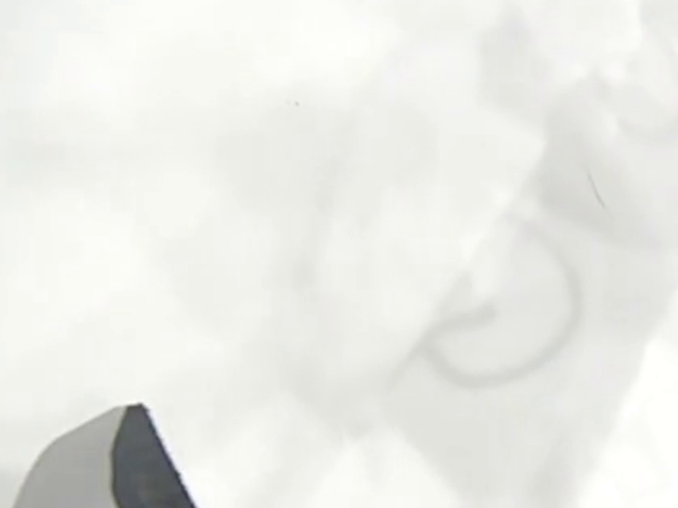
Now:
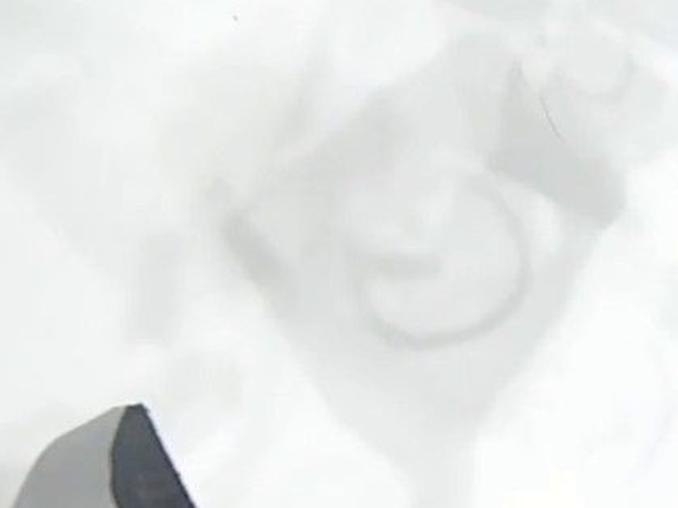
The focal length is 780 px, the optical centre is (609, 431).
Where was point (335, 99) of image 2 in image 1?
[394, 134]
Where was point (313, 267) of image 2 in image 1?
[362, 297]
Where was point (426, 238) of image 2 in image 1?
[473, 272]
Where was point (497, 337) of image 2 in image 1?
[537, 371]
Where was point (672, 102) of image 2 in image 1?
out of view
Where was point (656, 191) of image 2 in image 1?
out of view
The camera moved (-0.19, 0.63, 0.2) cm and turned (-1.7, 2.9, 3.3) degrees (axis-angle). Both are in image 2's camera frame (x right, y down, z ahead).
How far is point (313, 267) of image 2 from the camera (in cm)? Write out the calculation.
Same point in image 1: (362, 297)
Lens distortion: small
Corrected for the turn = (362, 297) rotated by (1.7, -2.9, -3.3) degrees = (308, 286)
Disparity in y = 286 - 267 = 19 px
Pixels from centre = 286 - 431 = -145 px
Depth = (focal length * move down - pixels from centre * move ahead) / disparity = (780 * 0.63 - (-145) * 0.2) / 19 = (491.4 - (-29)) / 19 = 520.4 / 19 = 27.4 cm
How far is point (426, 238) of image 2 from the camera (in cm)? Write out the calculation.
Same point in image 1: (473, 272)
Lens distortion: small
Corrected for the turn = (473, 272) rotated by (1.7, -2.9, -3.3) degrees = (421, 255)
Disparity in y = 255 - 238 = 17 px
Pixels from centre = 255 - 431 = -176 px
Depth = (focal length * move down - pixels from centre * move ahead) / disparity = (780 * 0.63 - (-176) * 0.2) / 17 = (491.4 - (-35.2)) / 17 = 526.6 / 17 = 31.0 cm
